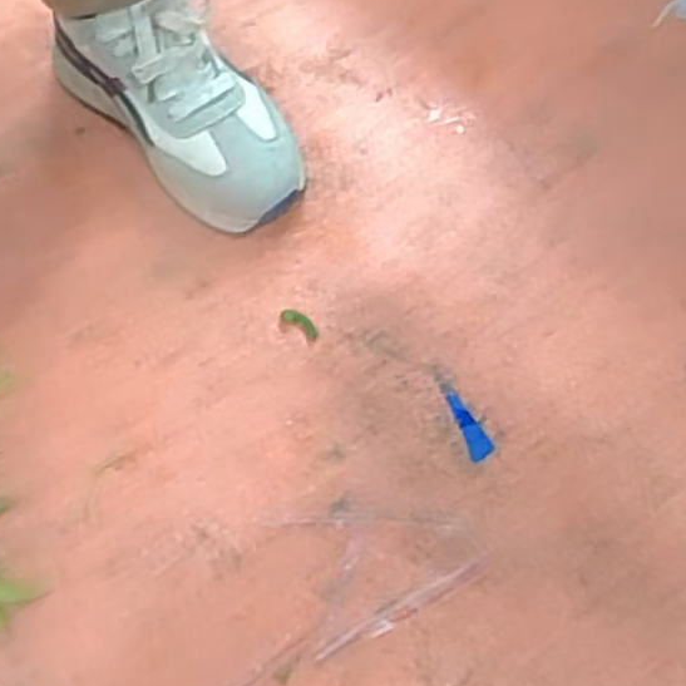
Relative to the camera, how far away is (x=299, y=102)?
617 mm

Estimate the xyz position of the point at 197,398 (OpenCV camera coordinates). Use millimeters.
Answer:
(-92, 35, 506)

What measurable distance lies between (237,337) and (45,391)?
12.5cm

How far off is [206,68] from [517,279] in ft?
0.821

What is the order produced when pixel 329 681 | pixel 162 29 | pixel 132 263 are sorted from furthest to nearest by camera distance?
pixel 132 263 → pixel 162 29 → pixel 329 681

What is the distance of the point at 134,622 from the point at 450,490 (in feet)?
0.636

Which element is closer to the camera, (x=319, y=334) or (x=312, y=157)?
(x=319, y=334)

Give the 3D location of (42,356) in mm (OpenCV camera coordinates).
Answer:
(-195, 9, 515)

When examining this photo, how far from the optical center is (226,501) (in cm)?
47.5

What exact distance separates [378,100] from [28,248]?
28.3 centimetres

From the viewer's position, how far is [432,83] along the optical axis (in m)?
0.629

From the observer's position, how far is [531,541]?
46.5 centimetres

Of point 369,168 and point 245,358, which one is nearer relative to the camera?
point 245,358

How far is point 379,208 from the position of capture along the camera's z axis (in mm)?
579

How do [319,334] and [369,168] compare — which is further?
[369,168]

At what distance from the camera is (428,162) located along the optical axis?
599 millimetres

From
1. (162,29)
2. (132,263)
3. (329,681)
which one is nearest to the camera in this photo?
(329,681)

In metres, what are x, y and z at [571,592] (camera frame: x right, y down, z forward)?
(0.127, 0.138, 0.454)

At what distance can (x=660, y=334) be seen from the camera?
538mm

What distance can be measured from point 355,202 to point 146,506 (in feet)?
0.843

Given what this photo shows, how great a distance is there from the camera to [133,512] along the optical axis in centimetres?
47.1

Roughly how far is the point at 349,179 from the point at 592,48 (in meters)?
0.238

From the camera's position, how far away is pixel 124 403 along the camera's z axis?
504 millimetres
